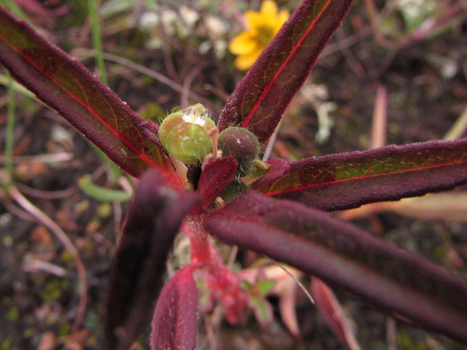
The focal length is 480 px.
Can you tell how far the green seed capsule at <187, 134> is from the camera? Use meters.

0.034

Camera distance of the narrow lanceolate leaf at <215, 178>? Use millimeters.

34

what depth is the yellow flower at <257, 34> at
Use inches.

2.9

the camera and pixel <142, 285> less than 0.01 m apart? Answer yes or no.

No

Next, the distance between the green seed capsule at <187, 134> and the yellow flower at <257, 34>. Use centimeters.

4.5

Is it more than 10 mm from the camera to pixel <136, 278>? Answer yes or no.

Yes

